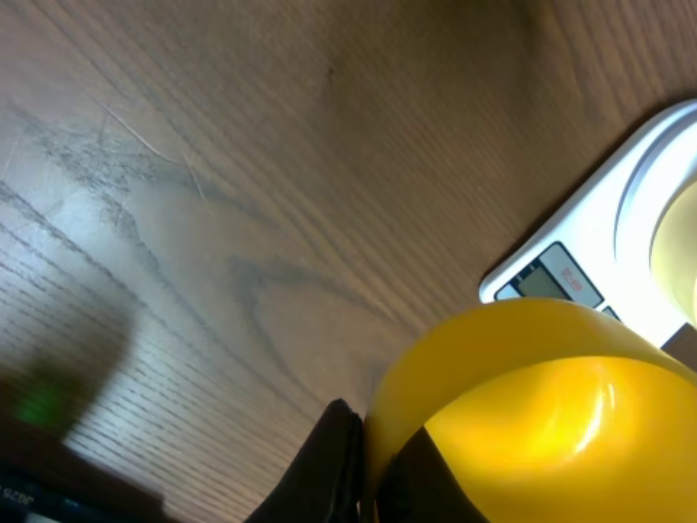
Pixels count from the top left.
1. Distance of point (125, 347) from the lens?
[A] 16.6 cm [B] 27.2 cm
B
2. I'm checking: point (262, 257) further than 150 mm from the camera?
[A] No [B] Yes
B
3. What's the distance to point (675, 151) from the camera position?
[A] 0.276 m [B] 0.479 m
A
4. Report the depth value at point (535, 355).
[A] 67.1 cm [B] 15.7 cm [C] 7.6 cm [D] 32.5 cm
C
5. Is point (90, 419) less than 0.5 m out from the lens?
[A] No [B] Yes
B
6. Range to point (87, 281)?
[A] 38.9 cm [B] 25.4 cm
B
